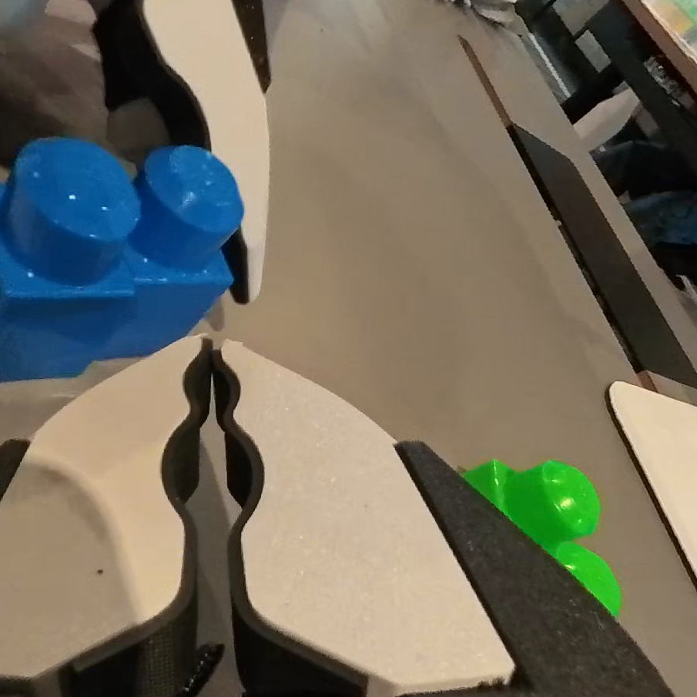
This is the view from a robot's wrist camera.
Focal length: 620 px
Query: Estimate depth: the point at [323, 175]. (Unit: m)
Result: The depth is 0.319 m.
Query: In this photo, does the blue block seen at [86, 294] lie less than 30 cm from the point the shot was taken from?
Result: Yes
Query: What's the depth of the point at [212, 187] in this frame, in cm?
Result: The camera is 14.5 cm from the point at [212, 187].
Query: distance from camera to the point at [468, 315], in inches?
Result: It's 13.4 in away.
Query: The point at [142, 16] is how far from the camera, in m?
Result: Somewhere near 0.141 m.
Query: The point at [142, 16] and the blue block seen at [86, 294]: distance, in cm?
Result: Approximately 6.6 cm.
